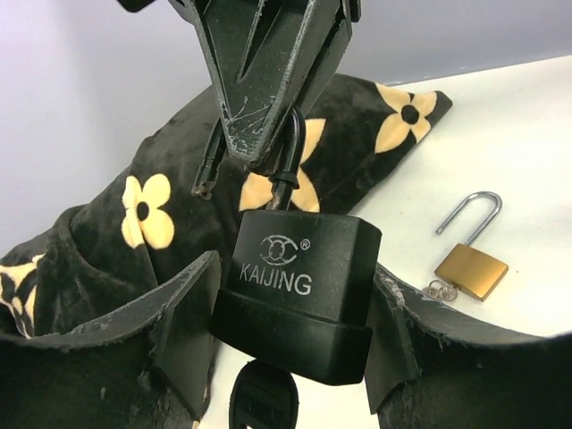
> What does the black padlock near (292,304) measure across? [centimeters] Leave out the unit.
4.9
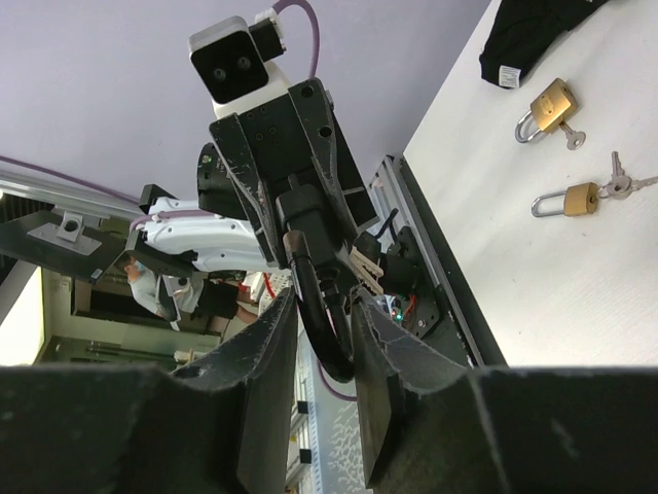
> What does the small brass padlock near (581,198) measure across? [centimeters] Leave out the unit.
2.6
